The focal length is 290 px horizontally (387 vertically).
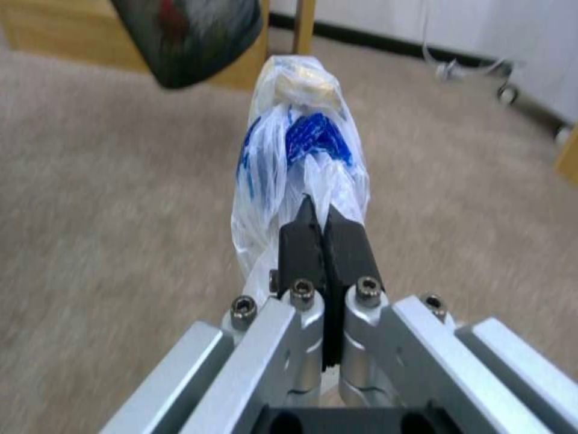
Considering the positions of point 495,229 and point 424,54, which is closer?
point 495,229

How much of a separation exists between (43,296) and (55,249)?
0.181 feet

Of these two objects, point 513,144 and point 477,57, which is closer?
point 513,144

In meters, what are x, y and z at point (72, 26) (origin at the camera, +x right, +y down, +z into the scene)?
(-0.506, -0.330, 0.676)

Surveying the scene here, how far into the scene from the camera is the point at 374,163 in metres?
0.61

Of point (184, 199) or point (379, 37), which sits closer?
point (184, 199)

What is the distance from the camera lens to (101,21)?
0.67 meters

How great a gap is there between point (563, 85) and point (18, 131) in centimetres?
134.9

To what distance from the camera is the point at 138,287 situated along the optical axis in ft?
1.08

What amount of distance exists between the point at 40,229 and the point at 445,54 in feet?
5.12

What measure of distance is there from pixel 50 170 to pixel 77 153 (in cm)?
4.6

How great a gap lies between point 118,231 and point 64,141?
219mm

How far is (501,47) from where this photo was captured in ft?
4.45

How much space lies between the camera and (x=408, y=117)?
0.83m

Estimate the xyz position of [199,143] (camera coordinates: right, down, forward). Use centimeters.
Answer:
(-16.9, -10.2, 54.8)

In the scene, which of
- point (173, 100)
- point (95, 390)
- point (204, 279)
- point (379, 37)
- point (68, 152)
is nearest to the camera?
point (95, 390)

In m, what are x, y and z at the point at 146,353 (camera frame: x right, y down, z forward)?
(-0.140, 0.101, 0.284)

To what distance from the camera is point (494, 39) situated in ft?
4.39

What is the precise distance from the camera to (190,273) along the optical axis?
0.35 meters

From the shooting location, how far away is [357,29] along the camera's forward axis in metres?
1.29

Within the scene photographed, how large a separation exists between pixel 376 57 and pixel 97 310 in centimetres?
121.5

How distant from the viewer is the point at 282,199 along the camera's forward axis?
144 mm

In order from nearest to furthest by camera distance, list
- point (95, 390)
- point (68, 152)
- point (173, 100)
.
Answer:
point (95, 390) < point (68, 152) < point (173, 100)
